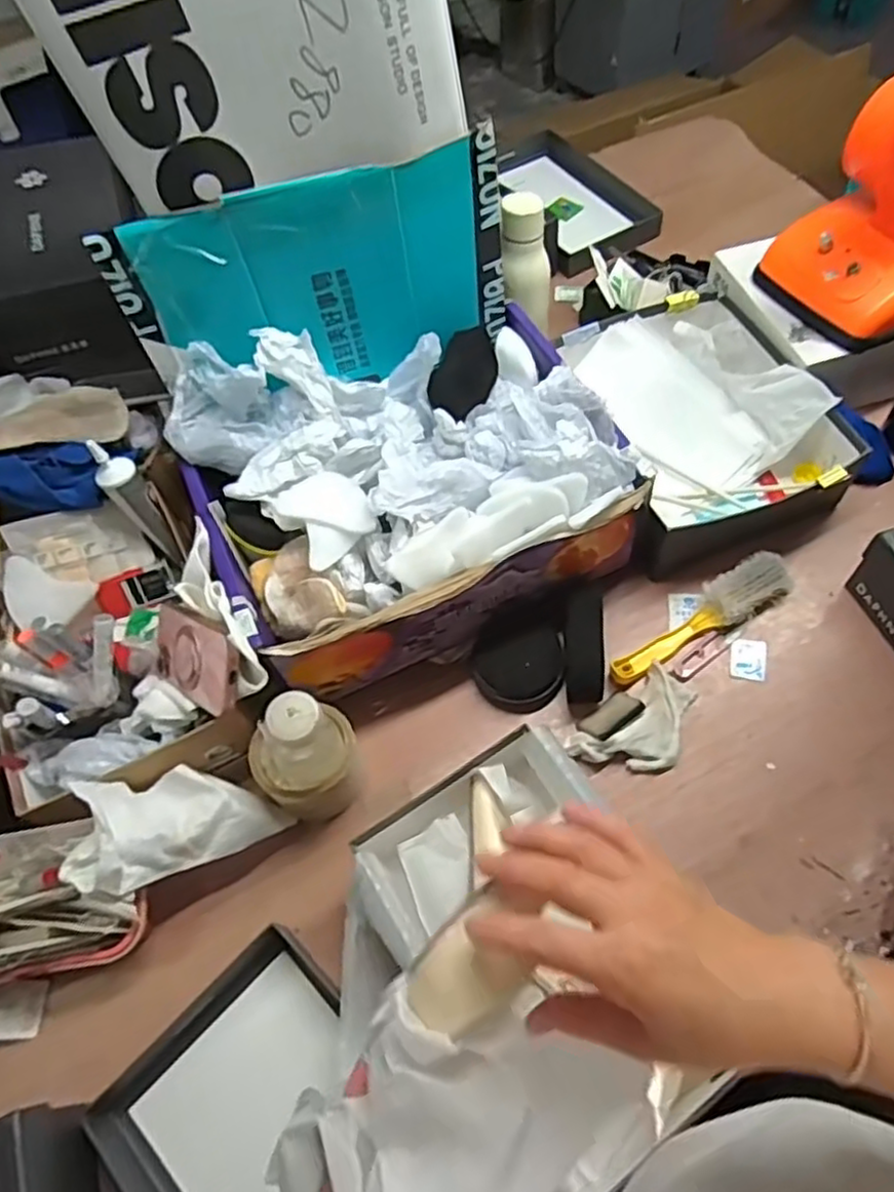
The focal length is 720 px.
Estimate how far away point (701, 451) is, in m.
0.81
